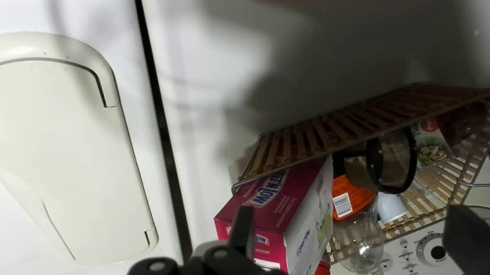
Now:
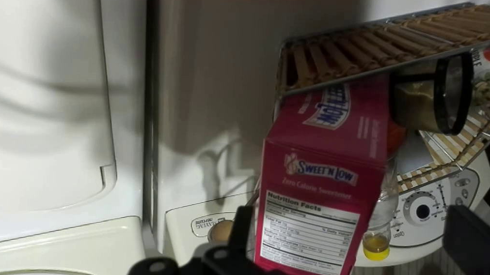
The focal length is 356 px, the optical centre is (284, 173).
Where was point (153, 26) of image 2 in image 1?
[165, 141]
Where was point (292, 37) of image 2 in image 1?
[266, 131]
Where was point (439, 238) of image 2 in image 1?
[462, 274]
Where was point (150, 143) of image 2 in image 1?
[181, 215]
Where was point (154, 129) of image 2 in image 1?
[180, 202]
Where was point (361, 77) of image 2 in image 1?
[291, 166]
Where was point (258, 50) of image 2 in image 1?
[242, 143]
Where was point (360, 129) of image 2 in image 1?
[279, 205]
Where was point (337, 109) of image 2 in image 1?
[270, 191]
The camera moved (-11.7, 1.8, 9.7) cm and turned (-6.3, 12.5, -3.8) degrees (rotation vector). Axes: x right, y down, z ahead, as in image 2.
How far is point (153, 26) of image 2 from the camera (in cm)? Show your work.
In image 1: (165, 141)
Lens distortion: small
Corrected for the turn = (165, 141) rotated by (6.3, -12.5, 3.8) degrees = (71, 84)
Parallax in x = 71 - 153 = -82 px
Pixels from centre = 71 - 284 = -213 px
Depth = (focal length * move right - pixels from centre * move ahead) / parallax = (356 * (-11.7) - (-213) * 9.7) / (-82) = (-4165.2 - (-2066.1)) / (-82) = -2099.1 / (-82) = 25.6 cm
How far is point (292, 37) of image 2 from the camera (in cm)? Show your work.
In image 1: (266, 131)
Lens distortion: small
Corrected for the turn = (266, 131) rotated by (6.3, -12.5, 3.8) degrees = (189, 84)
Parallax in x = 189 - 292 = -103 px
Pixels from centre = 189 - 284 = -95 px
Depth = (focal length * move right - pixels from centre * move ahead) / parallax = (356 * (-11.7) - (-95) * 9.7) / (-103) = (-4165.2 - (-921.5)) / (-103) = -3243.7 / (-103) = 31.5 cm
